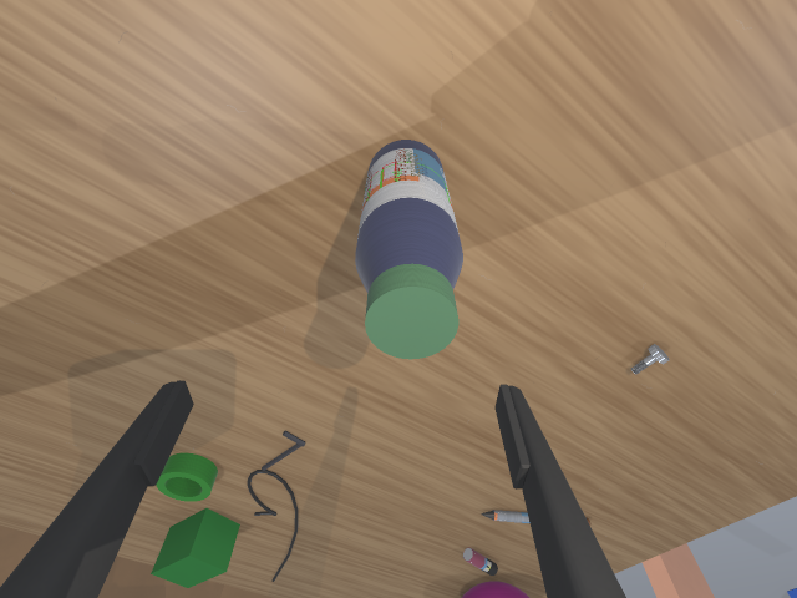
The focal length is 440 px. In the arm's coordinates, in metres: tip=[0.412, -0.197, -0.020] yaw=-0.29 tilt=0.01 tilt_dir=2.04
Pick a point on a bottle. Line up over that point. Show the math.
Bottle: at (409, 252)
Where the gripper would land: (364, 236)
Offset right in the image ≈ 0.017 m
Offset up in the image ≈ 0.004 m
Image right, in the arm's axes = (cos(yaw), sin(yaw)) = (cos(-0.29), sin(-0.29)) = (0.958, -0.286)
Image up, in the arm's axes = (-sin(yaw), cos(yaw)) = (0.286, 0.958)
Move = offset right × image right + offset up × image up = 0.017 × (0.958, -0.286) + 0.004 × (0.286, 0.958) = (0.017, -0.001) m
Target = tip + move = (0.412, -0.197) + (0.017, -0.001) = (0.429, -0.198) m
Length of the move = √(0.017² + (-0.001)²) = 0.017 m
Lined up already (within 0.02 m)? 0.017 < 0.02, so yes
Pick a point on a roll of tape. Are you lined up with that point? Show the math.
Roll of tape: at (191, 470)
Where the gripper would land: (364, 236)
Offset right in the image ≈ -0.162 m
Offset up in the image ≈ -0.272 m
Image right, in the arm's axes = (cos(yaw), sin(yaw)) = (cos(-0.29), sin(-0.29)) = (0.958, -0.286)
Image up, in the arm's axes = (-sin(yaw), cos(yaw)) = (0.286, 0.958)
Move = offset right × image right + offset up × image up = -0.162 × (0.958, -0.286) + (-0.272) × (0.286, 0.958) = (-0.233, -0.214) m
Target = tip + move = (0.412, -0.197) + (-0.233, -0.214) = (0.179, -0.411) m
Length of the move = √((-0.233)² + (-0.214)²) = 0.316 m
Lined up (within 0.02 m)? 0.316 ≥ 0.02, so no
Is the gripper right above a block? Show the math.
Block: at (197, 548)
Where the gripper would land: (364, 236)
Offset right in the image ≈ -0.172 m
Offset up in the image ≈ -0.367 m
Image right, in the arm's axes = (cos(yaw), sin(yaw)) = (cos(-0.29), sin(-0.29)) = (0.958, -0.286)
Image up, in the arm's axes = (-sin(yaw), cos(yaw)) = (0.286, 0.958)
Move = offset right × image right + offset up × image up = -0.172 × (0.958, -0.286) + (-0.367) × (0.286, 0.958) = (-0.270, -0.302) m
Target = tip + move = (0.412, -0.197) + (-0.270, -0.302) = (0.142, -0.499) m
Length of the move = √((-0.270)² + (-0.302)²) = 0.405 m
Lined up (within 0.02 m)? 0.405 ≥ 0.02, so no
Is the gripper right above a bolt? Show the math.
Bolt: at (653, 356)
Where the gripper would land: (364, 236)
Offset right in the image ≈ 0.198 m
Offset up in the image ≈ -0.135 m
Image right, in the arm's axes = (cos(yaw), sin(yaw)) = (cos(-0.29), sin(-0.29)) = (0.958, -0.286)
Image up, in the arm's axes = (-sin(yaw), cos(yaw)) = (0.286, 0.958)
Move = offset right × image right + offset up × image up = 0.198 × (0.958, -0.286) + (-0.135) × (0.286, 0.958) = (0.151, -0.186) m
Target = tip + move = (0.412, -0.197) + (0.151, -0.186) = (0.563, -0.383) m
Length of the move = √(0.151² + (-0.186)²) = 0.240 m
Lined up (within 0.02 m)? 0.240 ≥ 0.02, so no
